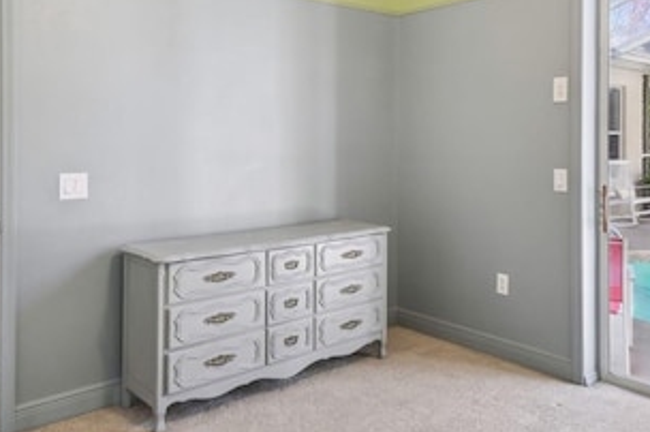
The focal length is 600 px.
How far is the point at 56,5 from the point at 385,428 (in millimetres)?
2562

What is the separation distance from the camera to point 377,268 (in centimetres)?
378

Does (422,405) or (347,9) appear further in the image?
(347,9)

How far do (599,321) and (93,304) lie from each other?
2725 mm

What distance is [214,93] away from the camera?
346cm

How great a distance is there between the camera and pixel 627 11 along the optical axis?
3.21 metres

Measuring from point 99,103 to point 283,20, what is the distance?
1.28 m

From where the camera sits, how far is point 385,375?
11.8ft

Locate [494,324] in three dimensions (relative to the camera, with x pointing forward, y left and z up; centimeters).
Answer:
(386, -107, -66)

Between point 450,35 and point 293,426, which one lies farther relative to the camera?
point 450,35

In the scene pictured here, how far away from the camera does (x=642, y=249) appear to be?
3.39 metres

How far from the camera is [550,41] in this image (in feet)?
11.0

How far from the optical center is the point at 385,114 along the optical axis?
14.3ft

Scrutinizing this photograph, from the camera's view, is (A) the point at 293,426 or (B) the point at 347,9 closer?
(A) the point at 293,426

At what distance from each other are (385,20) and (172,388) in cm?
281

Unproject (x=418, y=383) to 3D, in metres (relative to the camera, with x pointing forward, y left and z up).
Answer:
(3.48, -0.52, -0.91)

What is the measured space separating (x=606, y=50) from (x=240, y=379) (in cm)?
266

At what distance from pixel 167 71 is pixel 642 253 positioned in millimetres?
2836

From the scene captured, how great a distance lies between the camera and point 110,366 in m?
3.26

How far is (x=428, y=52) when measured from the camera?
4097 mm

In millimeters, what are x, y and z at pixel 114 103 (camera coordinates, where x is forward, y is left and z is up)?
(3096, 1076, 588)
